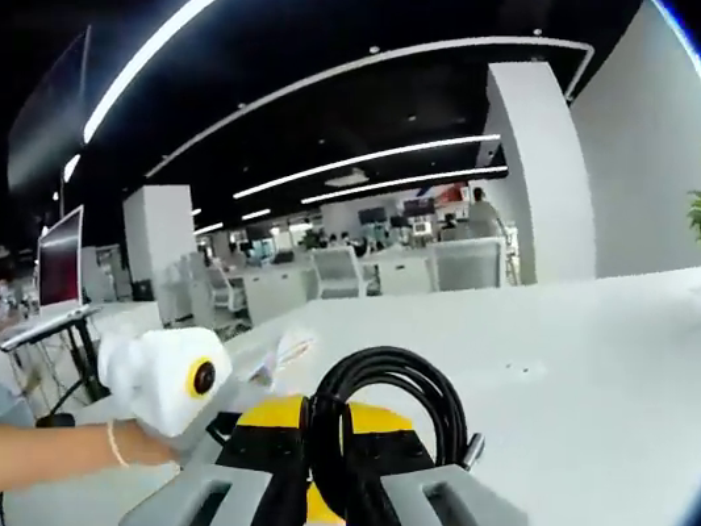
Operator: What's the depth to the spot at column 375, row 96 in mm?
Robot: 3005
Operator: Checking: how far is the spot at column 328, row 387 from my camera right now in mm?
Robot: 120
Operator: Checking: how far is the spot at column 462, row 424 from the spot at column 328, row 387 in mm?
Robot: 69
